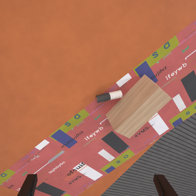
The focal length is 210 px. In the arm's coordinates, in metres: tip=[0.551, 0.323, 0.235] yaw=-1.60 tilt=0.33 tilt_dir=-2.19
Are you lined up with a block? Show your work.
Block: pixel (137, 107)
Spot straight below the gripper: (51, 59)
Gap right in the image ≈ 0.142 m
Gap up in the image ≈ -0.092 m
Image right, in the arm's axes = (cos(yaw), sin(yaw)) = (cos(-1.60), sin(-1.60)) = (-0.029, -1.000)
Image up, in the arm's axes = (-sin(yaw), cos(yaw)) = (1.000, -0.029)
Move = gap right × image right + gap up × image up = 0.142 × (-0.029, -1.000) + (-0.092) × (1.000, -0.029) = (-0.096, -0.139) m
Target = tip + move = (0.551, 0.323) + (-0.096, -0.139) = (0.455, 0.184) m
Distance to move = √((-0.096)² + (-0.139)²) = 0.169 m
Lined up (within 0.02 m)? 0.169 ≥ 0.02, so no
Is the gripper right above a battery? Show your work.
Battery: pixel (108, 96)
Spot straight below the gripper: (51, 59)
Gap right in the image ≈ 0.098 m
Gap up in the image ≈ -0.082 m
Image right, in the arm's axes = (cos(yaw), sin(yaw)) = (cos(-1.60), sin(-1.60)) = (-0.029, -1.000)
Image up, in the arm's axes = (-sin(yaw), cos(yaw)) = (1.000, -0.029)
Move = gap right × image right + gap up × image up = 0.098 × (-0.029, -1.000) + (-0.082) × (1.000, -0.029) = (-0.085, -0.096) m
Target = tip + move = (0.551, 0.323) + (-0.085, -0.096) = (0.466, 0.227) m
Distance to move = √((-0.085)² + (-0.096)²) = 0.128 m
Lined up (within 0.02 m)? 0.128 ≥ 0.02, so no
